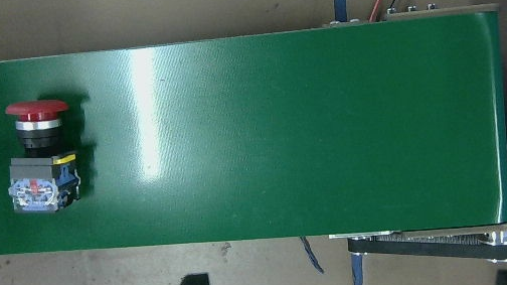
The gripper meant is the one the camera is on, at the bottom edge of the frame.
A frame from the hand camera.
gripper-frame in-plane fingertip move to the red cap seen at (33, 111) - Left: 21.4 centimetres / up: 4.0 centimetres.
fingertip plane to the red cap seen at (33, 111) - 17.8 centimetres.
